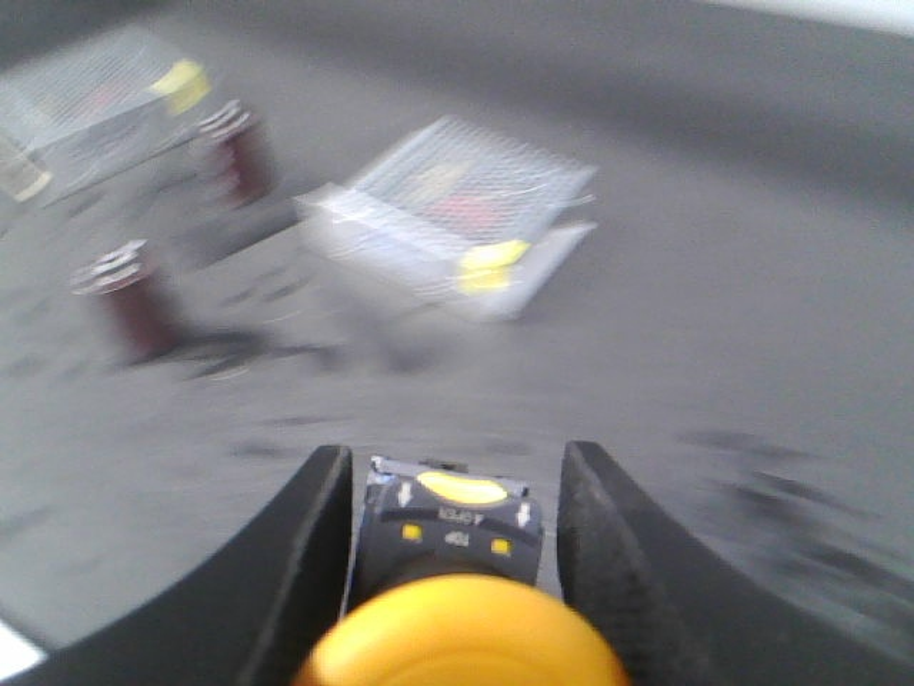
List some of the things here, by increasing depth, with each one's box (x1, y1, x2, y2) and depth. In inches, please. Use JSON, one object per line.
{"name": "dark red cylinder", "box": [73, 240, 180, 362], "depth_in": 13.6}
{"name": "dark red cylinder", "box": [194, 100, 274, 207], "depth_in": 17.4}

